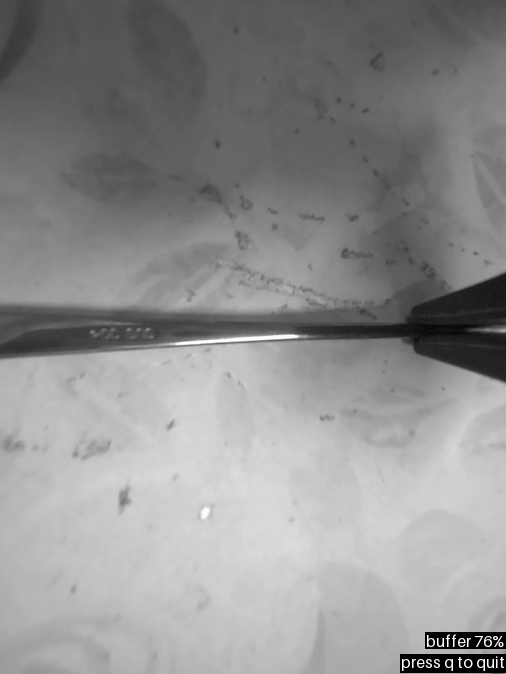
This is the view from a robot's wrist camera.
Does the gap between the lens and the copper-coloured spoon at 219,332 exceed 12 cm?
Nope
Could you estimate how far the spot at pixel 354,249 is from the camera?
Roughly 9.4 cm
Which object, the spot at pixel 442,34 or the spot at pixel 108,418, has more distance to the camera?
The spot at pixel 442,34
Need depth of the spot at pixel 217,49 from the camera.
Roughly 8.6 cm
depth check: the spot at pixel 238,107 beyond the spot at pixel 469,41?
Nope
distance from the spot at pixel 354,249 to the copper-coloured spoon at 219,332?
Roughly 5.0 cm
